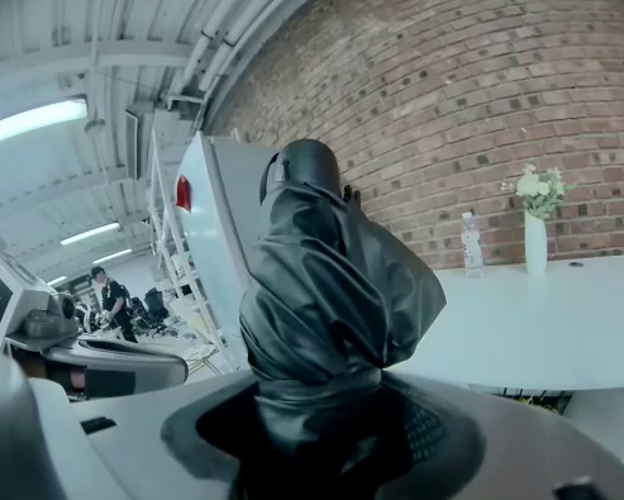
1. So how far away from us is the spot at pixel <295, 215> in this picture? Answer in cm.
Roughly 9.7 cm.
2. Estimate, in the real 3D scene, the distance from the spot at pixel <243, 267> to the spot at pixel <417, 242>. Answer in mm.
Roughly 712 mm.
